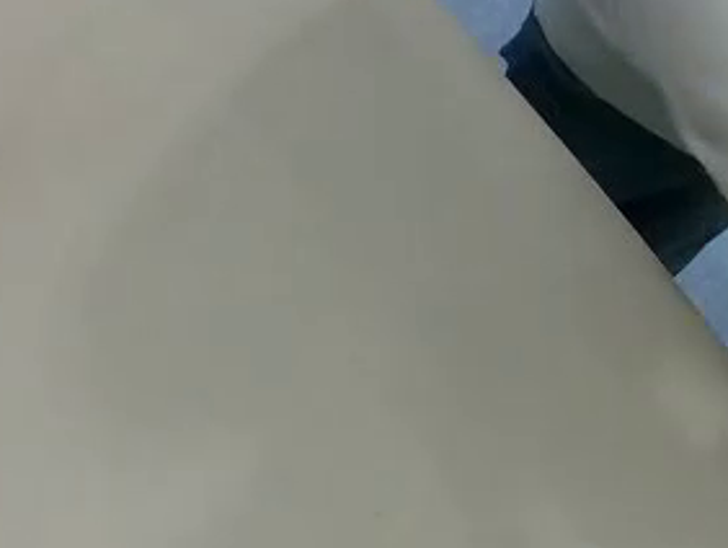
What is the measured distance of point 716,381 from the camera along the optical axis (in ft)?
1.693

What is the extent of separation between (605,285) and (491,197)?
0.084m

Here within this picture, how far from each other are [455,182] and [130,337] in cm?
20.9

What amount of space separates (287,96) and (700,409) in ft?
1.009

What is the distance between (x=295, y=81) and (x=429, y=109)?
85 mm

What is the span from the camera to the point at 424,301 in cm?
52.9

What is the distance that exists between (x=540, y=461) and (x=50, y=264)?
30.2 centimetres

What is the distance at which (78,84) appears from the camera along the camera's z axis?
0.578 m

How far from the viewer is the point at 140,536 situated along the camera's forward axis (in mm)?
478

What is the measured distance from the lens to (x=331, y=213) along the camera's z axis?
547mm

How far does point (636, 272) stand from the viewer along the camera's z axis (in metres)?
0.539

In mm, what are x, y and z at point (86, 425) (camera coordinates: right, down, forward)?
(-153, 82, 499)

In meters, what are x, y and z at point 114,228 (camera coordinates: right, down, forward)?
(-0.146, -0.028, 0.542)

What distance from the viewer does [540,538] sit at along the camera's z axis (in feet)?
1.583

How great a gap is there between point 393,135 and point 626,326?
178 mm

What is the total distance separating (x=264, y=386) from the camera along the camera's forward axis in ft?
1.672

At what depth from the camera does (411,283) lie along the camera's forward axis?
1.748 feet

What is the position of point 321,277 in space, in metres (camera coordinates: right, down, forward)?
(-0.024, 0.002, 0.533)
